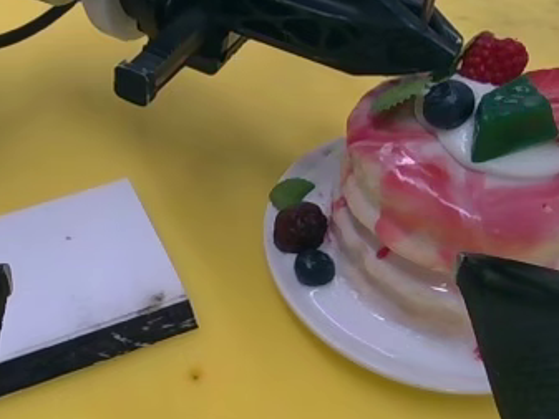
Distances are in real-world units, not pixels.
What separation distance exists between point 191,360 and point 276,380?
2.9 centimetres

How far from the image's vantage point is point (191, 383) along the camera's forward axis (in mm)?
215

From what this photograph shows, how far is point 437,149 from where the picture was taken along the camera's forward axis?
200 millimetres

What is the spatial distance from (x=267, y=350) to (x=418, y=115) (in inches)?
3.67

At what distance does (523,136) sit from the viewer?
0.636 ft

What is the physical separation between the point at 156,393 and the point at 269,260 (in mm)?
63

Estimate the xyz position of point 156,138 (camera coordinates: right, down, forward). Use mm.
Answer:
(-56, -33, 292)

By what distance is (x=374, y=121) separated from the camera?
214mm

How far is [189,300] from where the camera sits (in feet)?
0.775

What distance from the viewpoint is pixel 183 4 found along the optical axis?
0.720ft

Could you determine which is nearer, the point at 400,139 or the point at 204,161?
the point at 400,139

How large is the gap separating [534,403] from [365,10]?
150 mm

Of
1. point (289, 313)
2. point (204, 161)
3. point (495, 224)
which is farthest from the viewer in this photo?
point (204, 161)

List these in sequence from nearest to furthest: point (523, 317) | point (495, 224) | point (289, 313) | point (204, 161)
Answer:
1. point (523, 317)
2. point (495, 224)
3. point (289, 313)
4. point (204, 161)

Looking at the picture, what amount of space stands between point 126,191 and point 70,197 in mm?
23

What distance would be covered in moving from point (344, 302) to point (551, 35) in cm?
23.4

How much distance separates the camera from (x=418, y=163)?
20.0 cm

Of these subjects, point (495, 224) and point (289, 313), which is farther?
point (289, 313)

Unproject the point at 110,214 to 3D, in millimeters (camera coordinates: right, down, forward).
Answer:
(-68, 2, 254)

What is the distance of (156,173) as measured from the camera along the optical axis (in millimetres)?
277

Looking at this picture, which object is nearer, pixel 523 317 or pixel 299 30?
pixel 523 317

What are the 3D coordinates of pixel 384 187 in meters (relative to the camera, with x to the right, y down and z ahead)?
(0.031, -0.007, 0.205)

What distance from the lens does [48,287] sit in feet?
0.743
